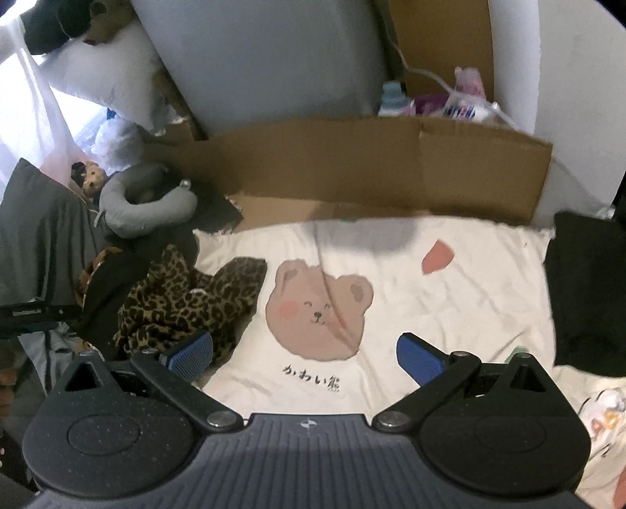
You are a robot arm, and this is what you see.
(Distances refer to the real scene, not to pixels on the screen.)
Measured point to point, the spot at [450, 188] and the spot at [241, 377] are 52 cm apart.
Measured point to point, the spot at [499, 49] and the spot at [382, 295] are 62 cm apart.
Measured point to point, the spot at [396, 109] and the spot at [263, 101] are 28 cm apart.
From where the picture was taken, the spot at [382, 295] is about 51 cm away.
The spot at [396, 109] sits 52 cm from the camera.
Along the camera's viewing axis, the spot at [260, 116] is 59 cm out.
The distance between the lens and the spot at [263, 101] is 56 cm.
